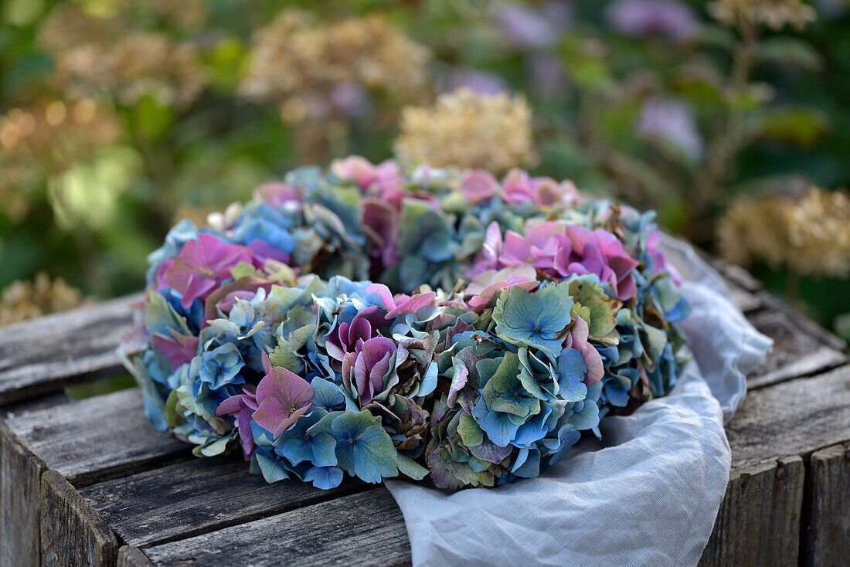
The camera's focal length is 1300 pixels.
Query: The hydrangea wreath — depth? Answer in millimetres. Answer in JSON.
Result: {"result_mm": 691}
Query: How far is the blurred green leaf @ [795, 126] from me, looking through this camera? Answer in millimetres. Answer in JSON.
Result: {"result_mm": 1223}
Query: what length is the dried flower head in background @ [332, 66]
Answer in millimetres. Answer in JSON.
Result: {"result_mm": 158}
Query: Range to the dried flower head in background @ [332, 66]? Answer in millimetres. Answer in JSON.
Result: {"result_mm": 1149}
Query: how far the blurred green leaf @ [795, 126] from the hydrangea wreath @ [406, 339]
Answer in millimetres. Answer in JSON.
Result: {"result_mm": 665}
